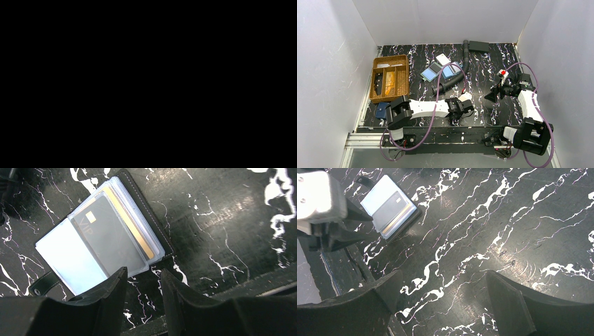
How far is it from the dark grey card at 109,238 over to the black card holder at 159,235 in inches? Roughly is fine. Don't use digits.
two inches
How far is it from the surface at 30,219 over to the surface at 202,218 in inches? Roughly is fine. Don't use digits.
eight inches
How far is it from the surface at 221,214 over to the surface at 255,298 in inches? Roughly is fine. Don't use digits.
five inches
How far is it from the surface at 119,237 over to the surface at 47,304 in inches? Roughly is fine. Don't use digits.
five inches
